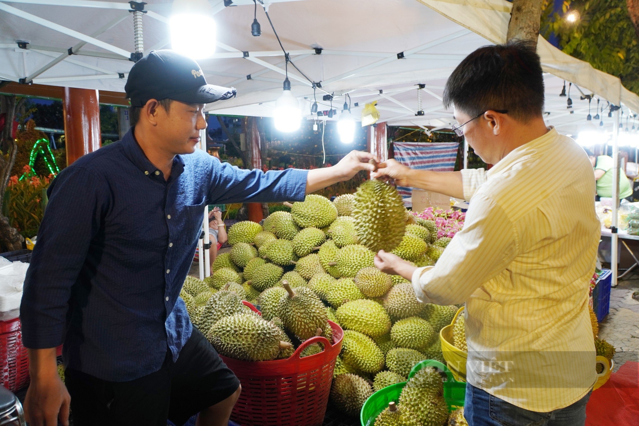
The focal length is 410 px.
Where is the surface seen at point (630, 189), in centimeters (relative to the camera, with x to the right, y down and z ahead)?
(607, -47, 809)

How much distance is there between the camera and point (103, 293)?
1.40 m

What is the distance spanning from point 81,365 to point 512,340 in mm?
1399

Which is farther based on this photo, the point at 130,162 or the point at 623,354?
the point at 623,354

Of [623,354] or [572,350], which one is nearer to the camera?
[572,350]

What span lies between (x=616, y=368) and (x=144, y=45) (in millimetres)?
5125

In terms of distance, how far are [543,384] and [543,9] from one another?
5838 mm

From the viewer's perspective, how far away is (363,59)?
4.15 m

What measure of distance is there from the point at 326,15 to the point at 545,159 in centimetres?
255

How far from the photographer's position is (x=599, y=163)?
8047mm

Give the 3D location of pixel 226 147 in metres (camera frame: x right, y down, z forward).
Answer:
(-3.21, -2.28, 14.28)

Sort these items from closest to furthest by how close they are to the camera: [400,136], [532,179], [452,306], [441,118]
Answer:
[532,179] < [452,306] < [441,118] < [400,136]

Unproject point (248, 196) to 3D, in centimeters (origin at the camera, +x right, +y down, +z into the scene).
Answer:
(-33, -8, 191)

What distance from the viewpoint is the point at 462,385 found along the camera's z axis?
2.12 meters

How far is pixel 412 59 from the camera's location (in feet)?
13.1

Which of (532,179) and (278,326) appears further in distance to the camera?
(278,326)

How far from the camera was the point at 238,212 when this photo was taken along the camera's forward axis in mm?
11531

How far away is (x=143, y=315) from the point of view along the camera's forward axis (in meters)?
1.46

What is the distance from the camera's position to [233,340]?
2125 millimetres

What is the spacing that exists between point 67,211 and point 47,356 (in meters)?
0.46

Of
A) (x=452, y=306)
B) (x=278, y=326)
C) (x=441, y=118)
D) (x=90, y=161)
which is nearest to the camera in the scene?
(x=90, y=161)

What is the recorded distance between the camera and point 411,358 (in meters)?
2.62

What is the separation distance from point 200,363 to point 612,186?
6.35 meters
